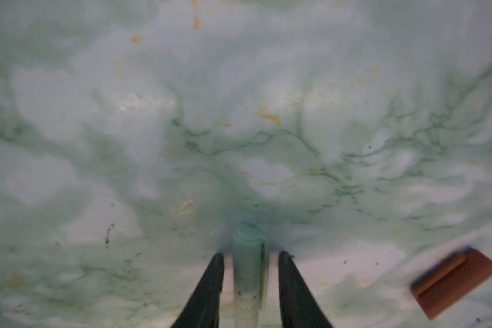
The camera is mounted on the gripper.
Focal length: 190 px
Would at least one of these be false in the camera view: 'the brown plastic cap at (456, 280) is left of the gripper', 'the gripper is right of the brown plastic cap at (456, 280)'?
yes
Is a leftward move in the image the correct choice for getting from the brown plastic cap at (456, 280) to the pale green plastic cap at (248, 254)?
yes
